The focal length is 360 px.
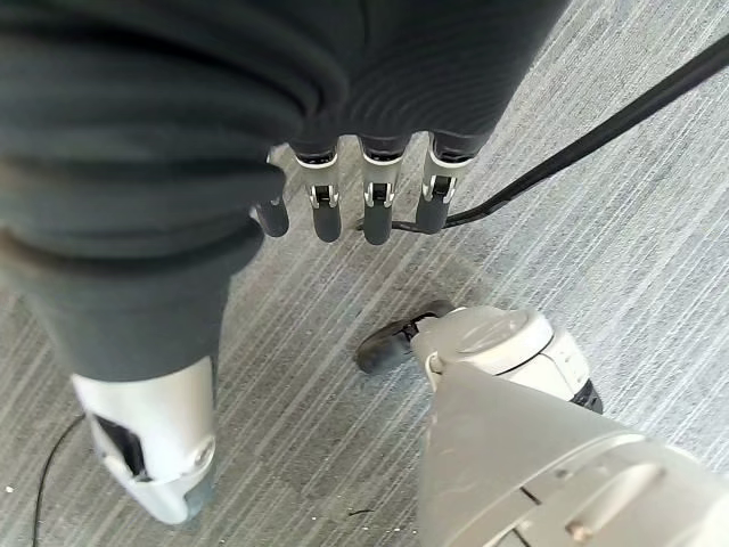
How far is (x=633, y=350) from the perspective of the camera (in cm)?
57.8

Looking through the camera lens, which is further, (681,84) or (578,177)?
(578,177)

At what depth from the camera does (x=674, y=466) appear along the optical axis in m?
0.129

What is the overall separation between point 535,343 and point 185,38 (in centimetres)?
29.2

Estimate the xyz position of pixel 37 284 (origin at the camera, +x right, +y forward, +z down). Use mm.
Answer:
(-39, 45, -1)

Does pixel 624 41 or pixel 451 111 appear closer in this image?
pixel 451 111

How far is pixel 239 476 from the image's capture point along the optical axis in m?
0.626

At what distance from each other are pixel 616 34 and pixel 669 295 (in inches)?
16.78

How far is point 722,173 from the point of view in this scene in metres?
0.562

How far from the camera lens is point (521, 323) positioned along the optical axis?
11.53 inches

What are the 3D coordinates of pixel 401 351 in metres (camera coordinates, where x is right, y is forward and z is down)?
(0.086, 0.566, 0.095)

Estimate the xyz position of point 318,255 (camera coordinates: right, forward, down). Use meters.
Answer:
(-0.049, 0.607, -0.061)

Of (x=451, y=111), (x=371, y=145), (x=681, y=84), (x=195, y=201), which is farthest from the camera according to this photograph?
(x=681, y=84)

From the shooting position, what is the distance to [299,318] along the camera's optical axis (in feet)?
2.009

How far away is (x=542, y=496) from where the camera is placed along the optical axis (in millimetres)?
134

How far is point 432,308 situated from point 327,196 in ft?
1.491

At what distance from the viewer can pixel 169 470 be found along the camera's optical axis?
69 millimetres

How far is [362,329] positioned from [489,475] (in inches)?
17.74

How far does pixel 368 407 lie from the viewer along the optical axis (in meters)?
0.608

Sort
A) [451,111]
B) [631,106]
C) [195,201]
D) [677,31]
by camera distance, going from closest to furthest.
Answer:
[195,201], [451,111], [631,106], [677,31]

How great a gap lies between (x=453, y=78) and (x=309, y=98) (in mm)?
33

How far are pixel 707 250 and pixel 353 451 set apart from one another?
66.0 cm
